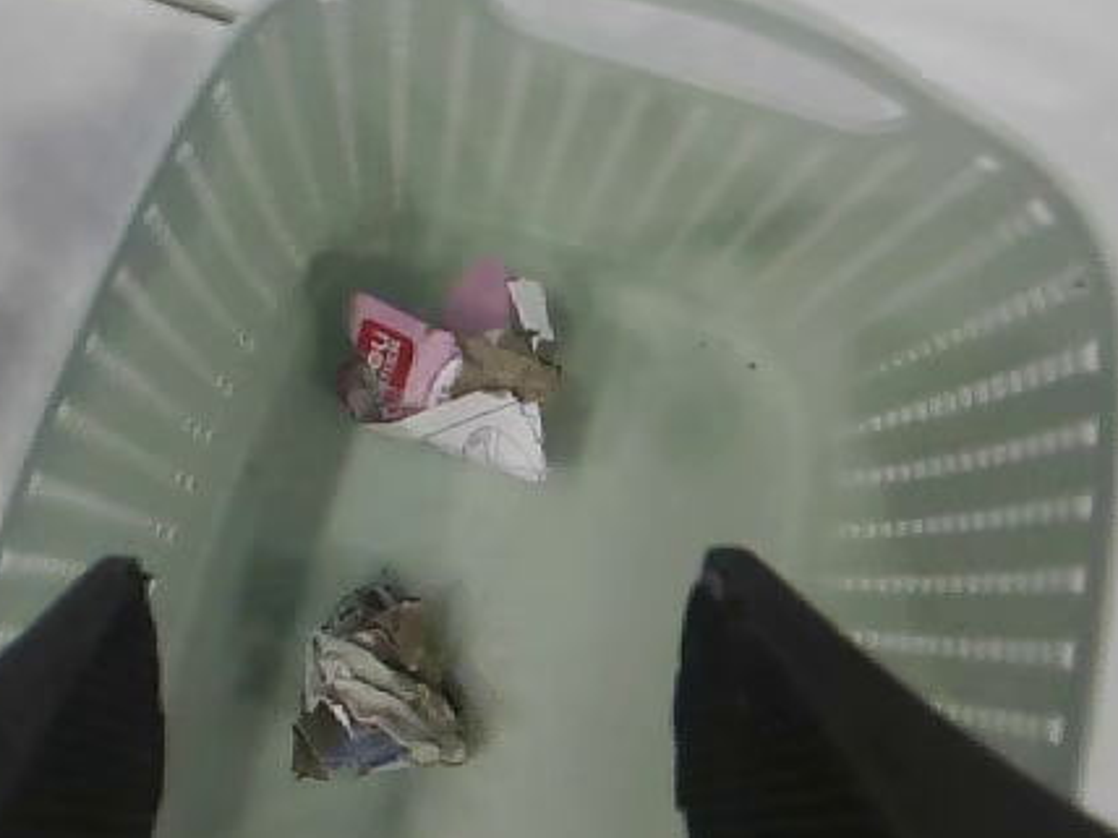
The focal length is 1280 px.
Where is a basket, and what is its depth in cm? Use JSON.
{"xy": [842, 332], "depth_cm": 26.4}
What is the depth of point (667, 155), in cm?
23.7
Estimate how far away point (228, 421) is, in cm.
26.8
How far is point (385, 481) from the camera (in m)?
0.27
